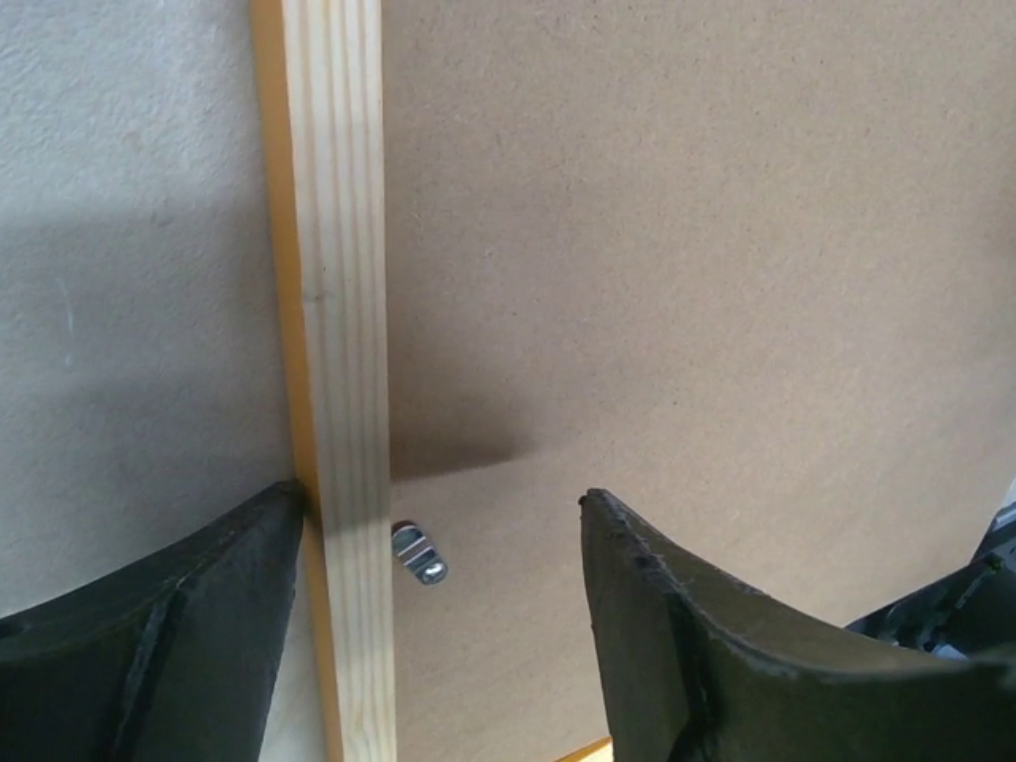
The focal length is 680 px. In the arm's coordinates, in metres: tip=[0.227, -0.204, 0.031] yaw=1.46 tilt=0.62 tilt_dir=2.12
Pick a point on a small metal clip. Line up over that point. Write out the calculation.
Small metal clip: at (415, 548)
Going straight down, the gripper lands at: (422, 475)
Gap right in the picture ≈ -0.002 m
Gap up in the picture ≈ -0.020 m
Picture right, in the arm's axes = (cos(yaw), sin(yaw)) = (cos(1.46), sin(1.46)) = (0.111, 0.994)
Picture up, in the arm's axes = (-sin(yaw), cos(yaw)) = (-0.994, 0.111)
Move = gap right × picture right + gap up × picture up = -0.002 × (0.111, 0.994) + (-0.020) × (-0.994, 0.111) = (0.020, -0.004) m
Target = tip + move = (0.227, -0.204) + (0.020, -0.004) = (0.247, -0.208) m
Distance to move = √(0.020² + (-0.004)²) = 0.02040 m
Lined up already (within 0.02 m)? 0.02040 ≥ 0.02, so no
